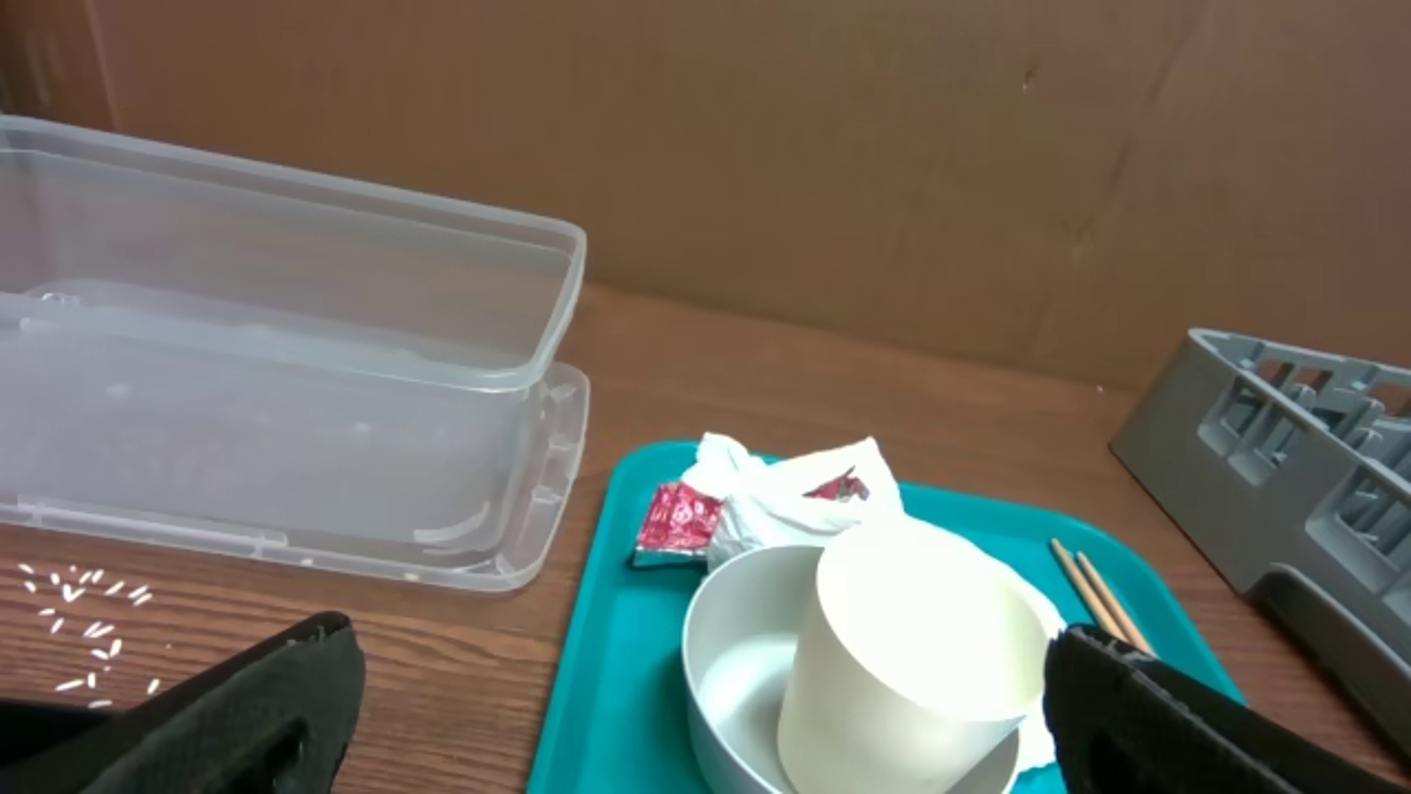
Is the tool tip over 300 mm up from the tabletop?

No.

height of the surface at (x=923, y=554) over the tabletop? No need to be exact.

It's 93 mm up.

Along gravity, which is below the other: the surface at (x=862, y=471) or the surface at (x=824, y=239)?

The surface at (x=862, y=471) is lower.

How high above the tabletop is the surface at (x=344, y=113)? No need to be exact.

It's 94 mm up.

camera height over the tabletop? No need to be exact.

The camera is at 244 mm.

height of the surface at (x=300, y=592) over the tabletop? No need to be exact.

It's 0 mm up.

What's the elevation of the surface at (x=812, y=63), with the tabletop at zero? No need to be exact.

It's 201 mm up.

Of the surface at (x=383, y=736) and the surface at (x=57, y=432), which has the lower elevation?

It's the surface at (x=383, y=736).

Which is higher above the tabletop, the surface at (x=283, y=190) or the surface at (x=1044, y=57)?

The surface at (x=1044, y=57) is higher.

